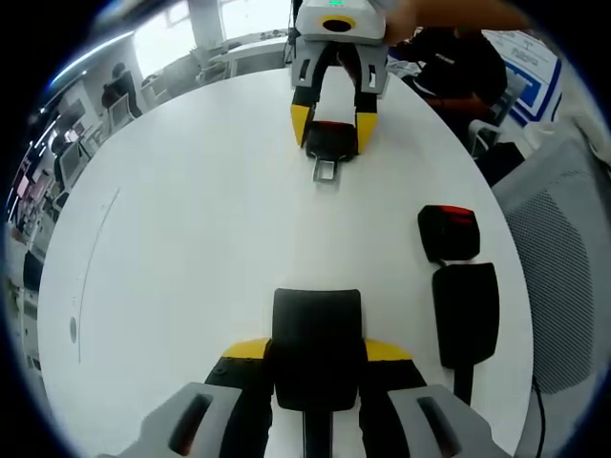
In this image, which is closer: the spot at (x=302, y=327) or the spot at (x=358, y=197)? The spot at (x=302, y=327).
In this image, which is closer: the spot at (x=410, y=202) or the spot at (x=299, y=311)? The spot at (x=299, y=311).
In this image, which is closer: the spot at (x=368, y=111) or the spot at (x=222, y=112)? The spot at (x=368, y=111).
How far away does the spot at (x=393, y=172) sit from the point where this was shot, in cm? 18.9 cm.
